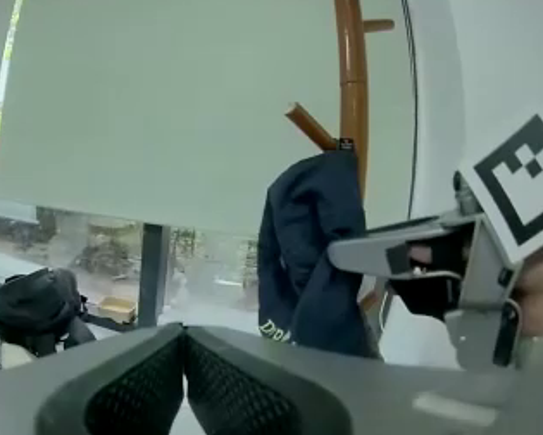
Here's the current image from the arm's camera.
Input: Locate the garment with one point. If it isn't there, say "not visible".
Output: <307, 258>
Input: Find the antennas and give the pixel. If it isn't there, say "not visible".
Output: not visible
